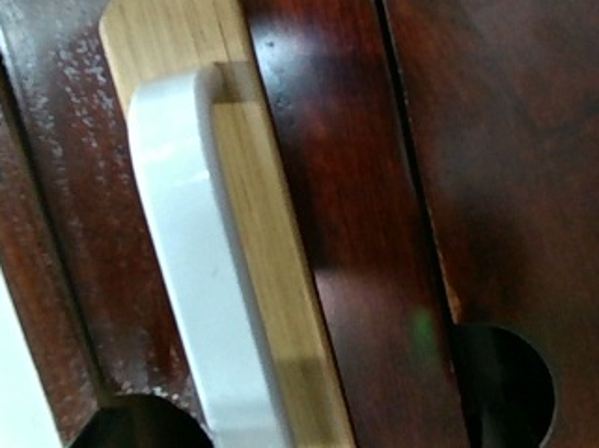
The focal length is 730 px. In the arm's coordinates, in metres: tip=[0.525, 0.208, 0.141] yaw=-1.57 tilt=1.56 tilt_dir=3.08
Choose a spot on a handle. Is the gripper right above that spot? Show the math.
Handle: at (217, 336)
Going straight down, the gripper lands at: (443, 362)
Error right in the picture ≈ -0.026 m
Error up in the picture ≈ 0.029 m
Picture right, in the arm's axes = (cos(yaw), sin(yaw)) = (cos(-1.57), sin(-1.57)) = (0.001, -1.000)
Picture up, in the arm's axes = (-sin(yaw), cos(yaw)) = (1.000, 0.001)
Move = error right * picture right + error up * picture up = -0.026 * (0.001, -1.000) + 0.029 * (1.000, 0.001) = (0.029, 0.026) m
Target = tip + move = (0.525, 0.208) + (0.029, 0.026) = (0.554, 0.234) m
Length of the move = sqrt(0.029^2 + 0.026^2) = 0.039 m
Lined up (within 0.02 m)? 0.039 >= 0.02, so no
